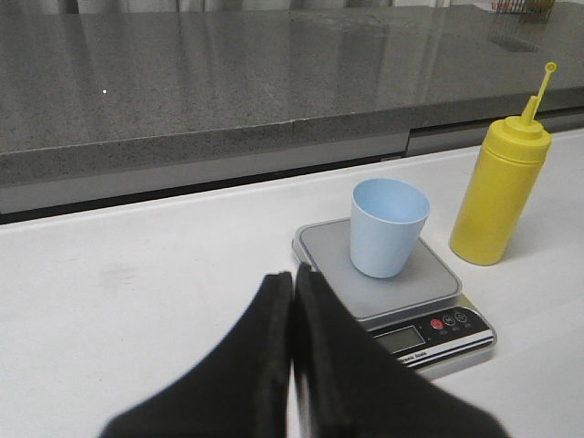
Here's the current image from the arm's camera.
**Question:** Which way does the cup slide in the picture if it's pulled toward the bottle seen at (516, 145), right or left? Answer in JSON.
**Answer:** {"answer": "right"}

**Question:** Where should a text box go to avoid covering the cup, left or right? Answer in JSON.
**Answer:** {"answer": "left"}

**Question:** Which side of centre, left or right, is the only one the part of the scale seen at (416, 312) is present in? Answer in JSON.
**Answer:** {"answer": "right"}

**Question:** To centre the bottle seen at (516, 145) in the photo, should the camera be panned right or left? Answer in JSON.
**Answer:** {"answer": "right"}

